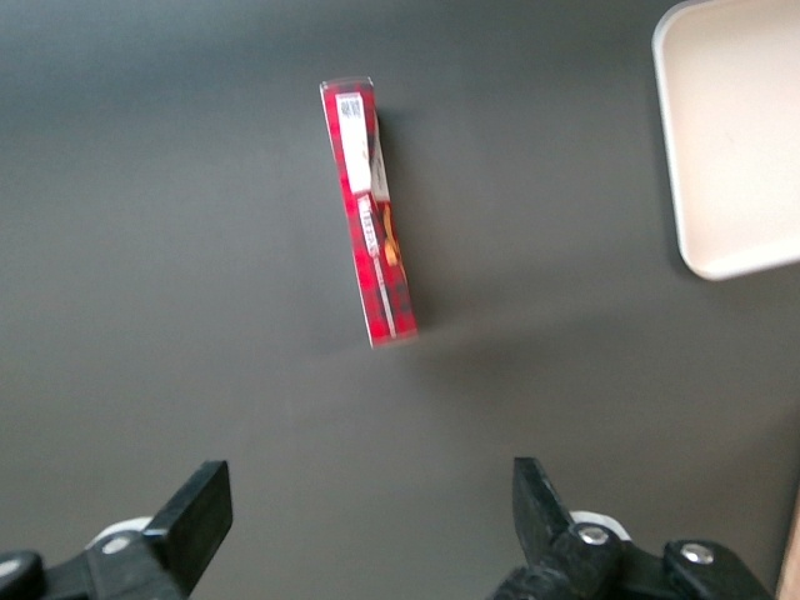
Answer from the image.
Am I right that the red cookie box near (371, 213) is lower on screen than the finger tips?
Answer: no
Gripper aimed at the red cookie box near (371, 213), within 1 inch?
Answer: no
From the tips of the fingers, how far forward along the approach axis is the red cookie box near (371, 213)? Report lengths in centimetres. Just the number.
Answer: 25.1
